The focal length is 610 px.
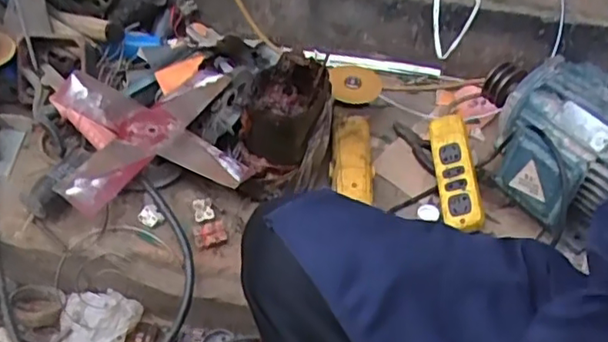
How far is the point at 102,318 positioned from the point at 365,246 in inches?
22.26

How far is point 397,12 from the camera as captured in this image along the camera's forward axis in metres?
1.175

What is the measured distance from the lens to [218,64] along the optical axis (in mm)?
1195

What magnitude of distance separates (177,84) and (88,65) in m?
0.160

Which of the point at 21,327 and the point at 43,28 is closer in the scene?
the point at 21,327

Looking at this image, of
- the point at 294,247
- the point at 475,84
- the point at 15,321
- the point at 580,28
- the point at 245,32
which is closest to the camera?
the point at 294,247

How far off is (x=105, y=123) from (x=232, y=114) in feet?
0.635

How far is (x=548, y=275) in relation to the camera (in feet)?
1.605

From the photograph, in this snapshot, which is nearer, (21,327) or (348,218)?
(348,218)

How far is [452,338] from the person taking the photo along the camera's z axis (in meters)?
0.466

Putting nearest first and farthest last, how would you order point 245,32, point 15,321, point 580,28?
point 15,321 < point 580,28 < point 245,32

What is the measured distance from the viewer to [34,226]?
92.2cm

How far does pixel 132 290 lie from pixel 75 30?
0.502 m

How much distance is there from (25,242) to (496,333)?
73.0cm

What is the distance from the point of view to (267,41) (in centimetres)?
123.3

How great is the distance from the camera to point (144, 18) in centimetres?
124.4

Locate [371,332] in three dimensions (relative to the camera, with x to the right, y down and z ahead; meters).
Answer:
(0.051, 0.123, 0.468)

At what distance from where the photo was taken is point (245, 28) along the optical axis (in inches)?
52.65

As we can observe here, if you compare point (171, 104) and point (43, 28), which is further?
point (43, 28)

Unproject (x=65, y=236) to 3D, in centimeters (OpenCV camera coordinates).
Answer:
(-34.9, 9.6, 91.7)

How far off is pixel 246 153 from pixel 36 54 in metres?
0.420

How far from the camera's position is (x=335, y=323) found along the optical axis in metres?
0.469

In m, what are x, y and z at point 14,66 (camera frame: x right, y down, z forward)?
(-0.493, -0.178, 1.063)
